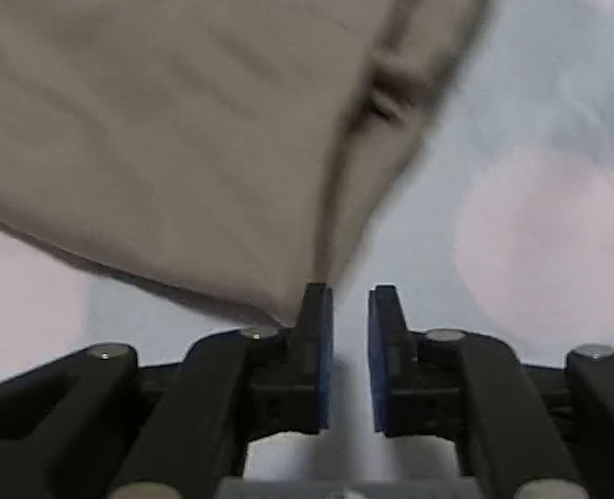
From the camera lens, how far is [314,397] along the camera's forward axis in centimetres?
9.5

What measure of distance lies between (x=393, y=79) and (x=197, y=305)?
93mm

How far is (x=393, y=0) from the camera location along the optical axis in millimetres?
228

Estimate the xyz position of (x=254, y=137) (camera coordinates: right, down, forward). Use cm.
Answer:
(-1.7, -3.5, 21.8)

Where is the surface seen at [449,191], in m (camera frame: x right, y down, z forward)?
(0.045, -0.018, 0.216)

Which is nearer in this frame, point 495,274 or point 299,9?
point 495,274

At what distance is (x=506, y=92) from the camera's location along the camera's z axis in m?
0.23

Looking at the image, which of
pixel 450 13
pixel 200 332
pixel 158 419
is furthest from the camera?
pixel 450 13

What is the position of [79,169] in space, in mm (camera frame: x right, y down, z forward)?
(-73, -24, 214)

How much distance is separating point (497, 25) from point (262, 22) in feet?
0.30

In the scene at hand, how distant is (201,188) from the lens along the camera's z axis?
210 millimetres

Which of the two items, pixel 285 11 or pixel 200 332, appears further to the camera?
pixel 285 11

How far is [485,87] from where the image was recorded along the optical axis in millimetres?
235

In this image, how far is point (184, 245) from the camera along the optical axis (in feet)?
0.66

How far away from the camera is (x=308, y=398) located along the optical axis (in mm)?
95

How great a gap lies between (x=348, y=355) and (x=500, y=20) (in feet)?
0.48

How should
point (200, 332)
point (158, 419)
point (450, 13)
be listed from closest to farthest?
point (158, 419) → point (200, 332) → point (450, 13)

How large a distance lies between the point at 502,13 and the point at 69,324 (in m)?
0.19

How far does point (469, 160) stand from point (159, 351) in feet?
0.38

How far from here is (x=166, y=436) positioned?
0.07m

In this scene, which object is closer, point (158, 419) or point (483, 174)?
point (158, 419)

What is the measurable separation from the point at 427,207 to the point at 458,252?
0.71 inches

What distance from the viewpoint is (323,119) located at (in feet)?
0.70
